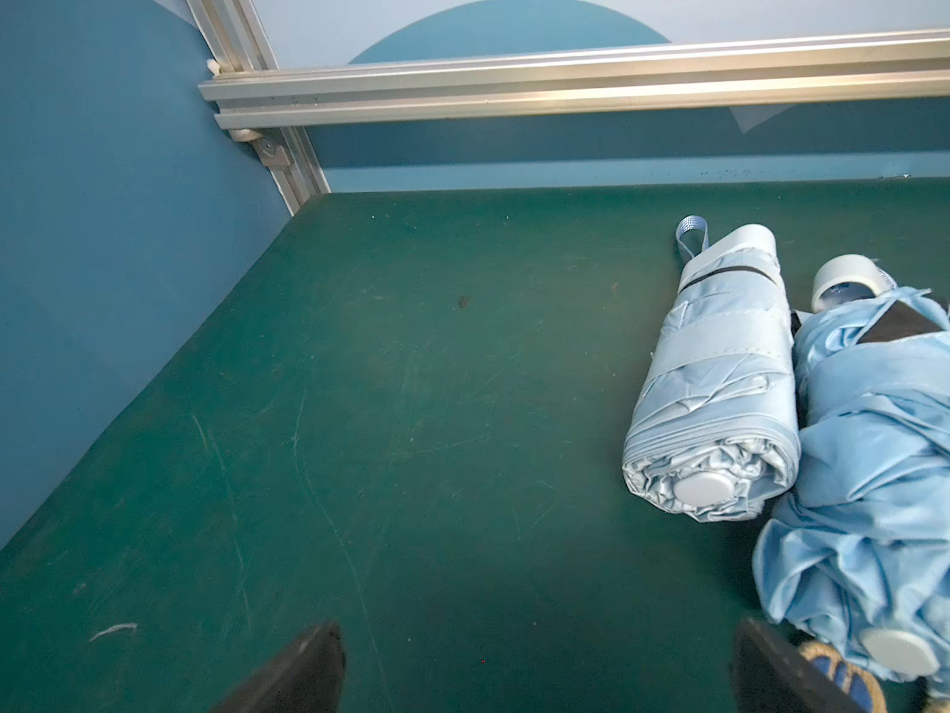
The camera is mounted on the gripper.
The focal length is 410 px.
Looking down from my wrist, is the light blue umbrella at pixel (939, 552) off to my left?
Nope.
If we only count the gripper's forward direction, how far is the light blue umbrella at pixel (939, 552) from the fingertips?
Approximately 0.015 m.
